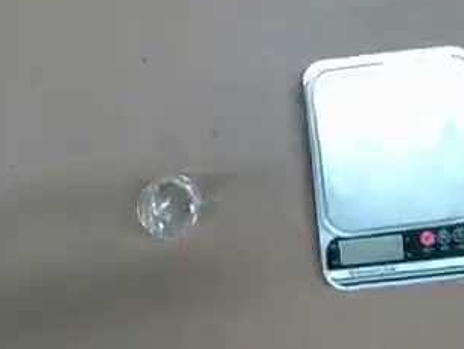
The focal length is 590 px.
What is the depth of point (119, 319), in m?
0.55
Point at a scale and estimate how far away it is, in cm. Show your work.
Position in the image: (394, 118)
Opposite edges: (387, 54), (409, 283)
Size in pixels = √((409 − 387)² + (283 − 54)²) = 230 px
True size ≈ 20.2 cm
Depth = focal length × true size ÷ size in pixels = 590 × 20.2 ÷ 230 = 51.8 cm
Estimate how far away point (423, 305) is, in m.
0.54
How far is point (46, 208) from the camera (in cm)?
53.9
